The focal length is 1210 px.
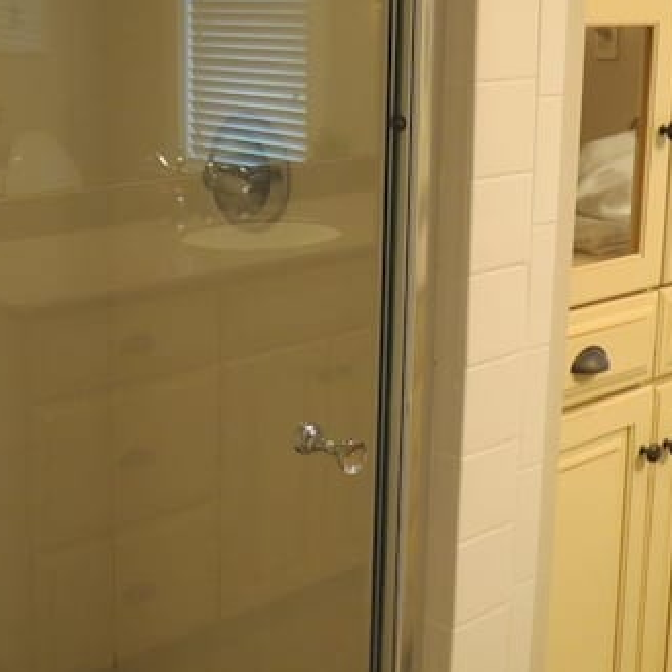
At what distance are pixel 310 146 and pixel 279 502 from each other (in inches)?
22.1

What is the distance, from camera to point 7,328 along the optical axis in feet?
6.21

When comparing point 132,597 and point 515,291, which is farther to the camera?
point 132,597

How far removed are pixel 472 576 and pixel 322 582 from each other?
27 cm

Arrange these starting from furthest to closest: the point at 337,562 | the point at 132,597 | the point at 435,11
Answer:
the point at 132,597
the point at 337,562
the point at 435,11

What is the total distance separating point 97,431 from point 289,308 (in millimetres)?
463

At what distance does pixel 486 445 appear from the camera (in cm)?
163

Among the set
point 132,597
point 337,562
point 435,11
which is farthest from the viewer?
point 132,597

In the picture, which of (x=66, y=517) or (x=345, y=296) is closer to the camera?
(x=345, y=296)

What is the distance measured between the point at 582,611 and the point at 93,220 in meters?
1.01

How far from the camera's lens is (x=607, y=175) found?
6.37ft

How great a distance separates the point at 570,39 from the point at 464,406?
51 centimetres

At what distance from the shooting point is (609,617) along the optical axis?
208 centimetres

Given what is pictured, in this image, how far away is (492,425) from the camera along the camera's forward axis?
64.3 inches

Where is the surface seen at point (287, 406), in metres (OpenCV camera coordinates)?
(-0.07, 0.11, 1.85)

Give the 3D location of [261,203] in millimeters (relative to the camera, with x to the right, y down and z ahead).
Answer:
(-116, -206, 1868)

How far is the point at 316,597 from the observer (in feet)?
6.10

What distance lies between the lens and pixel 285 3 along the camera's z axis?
1730mm

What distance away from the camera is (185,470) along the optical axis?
205 cm

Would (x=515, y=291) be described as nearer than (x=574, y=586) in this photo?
Yes

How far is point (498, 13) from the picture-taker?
58.1 inches

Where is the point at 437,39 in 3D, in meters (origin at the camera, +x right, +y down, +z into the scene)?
(0.13, -0.37, 1.48)

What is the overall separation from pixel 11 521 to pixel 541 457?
870 mm
